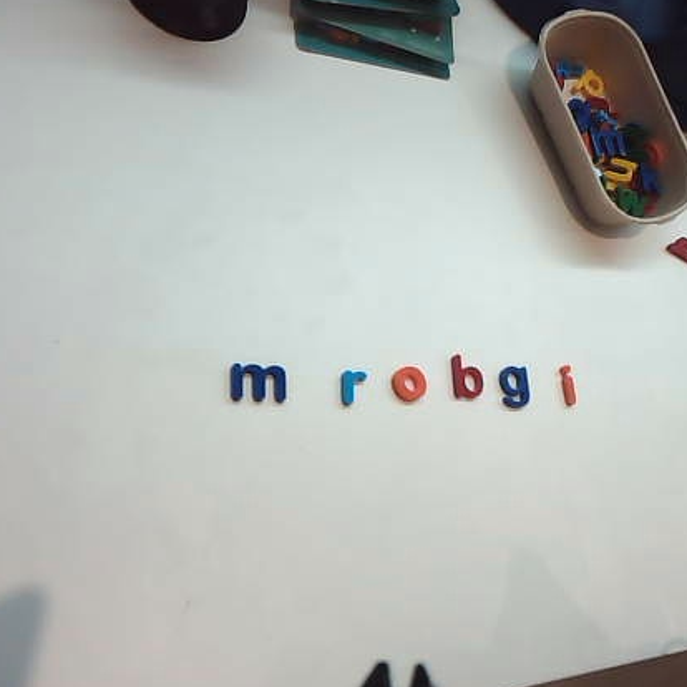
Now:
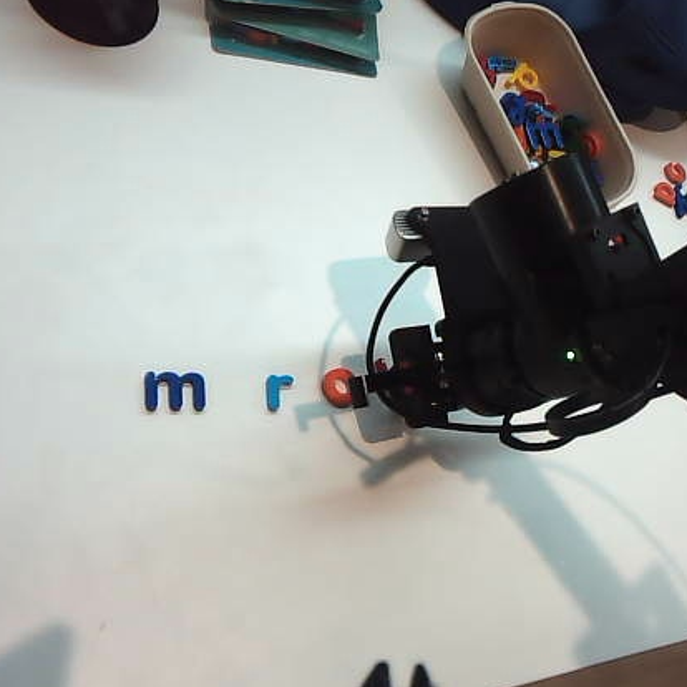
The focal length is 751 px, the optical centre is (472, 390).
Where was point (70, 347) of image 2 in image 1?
[163, 337]
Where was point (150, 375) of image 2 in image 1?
[236, 367]
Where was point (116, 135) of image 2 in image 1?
[207, 130]
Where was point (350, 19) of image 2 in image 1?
[428, 21]
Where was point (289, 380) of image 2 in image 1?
[363, 376]
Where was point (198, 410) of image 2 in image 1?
[279, 402]
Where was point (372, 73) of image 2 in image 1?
[446, 76]
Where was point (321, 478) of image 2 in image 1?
[390, 473]
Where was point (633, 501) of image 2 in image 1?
[678, 507]
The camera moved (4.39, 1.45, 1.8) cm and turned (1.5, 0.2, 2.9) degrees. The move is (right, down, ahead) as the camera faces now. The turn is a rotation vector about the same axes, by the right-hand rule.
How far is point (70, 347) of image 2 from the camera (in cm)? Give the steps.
In image 1: (163, 337)
Lens distortion: small
With the camera's turn undone = (163, 337) rotated by (-1.5, -0.2, -2.9) degrees = (159, 372)
Disparity in x = 159 - 70 = 89 px
Pixels from centre = 159 - 472 = -313 px
Depth = (focal length × move right - pixels from centre × move ahead) / disparity = (751 × 4.39 - (-313) × 1.8) / 89 = (3296.89 - (-563.4)) / 89 = 3860.29 / 89 = 43.4 cm
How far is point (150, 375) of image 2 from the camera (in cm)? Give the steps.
In image 1: (236, 367)
Lens distortion: small
With the camera's turn undone = (236, 367) rotated by (-1.5, -0.2, -2.9) degrees = (233, 399)
Disparity in x = 233 - 150 = 83 px
Pixels from centre = 233 - 472 = -239 px
Depth = (focal length × move right - pixels from centre × move ahead) / disparity = (751 × 4.39 - (-239) × 1.8) / 83 = (3296.89 - (-430.2)) / 83 = 3727.09 / 83 = 44.9 cm
